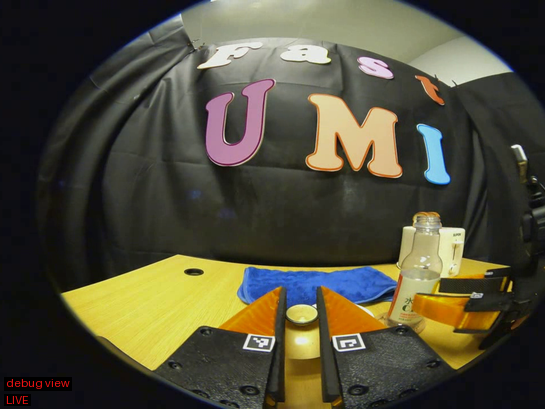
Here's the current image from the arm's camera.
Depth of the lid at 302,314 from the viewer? around 0.12 metres
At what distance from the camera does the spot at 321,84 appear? around 0.53 metres
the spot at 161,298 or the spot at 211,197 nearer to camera the spot at 161,298
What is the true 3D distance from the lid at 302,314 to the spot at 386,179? around 0.55 metres
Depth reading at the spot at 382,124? around 0.50 metres
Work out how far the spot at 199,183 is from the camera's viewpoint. around 0.56 metres
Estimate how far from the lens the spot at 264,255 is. around 0.55 metres
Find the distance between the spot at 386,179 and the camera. around 0.50 metres
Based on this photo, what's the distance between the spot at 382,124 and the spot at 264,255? around 0.65 metres
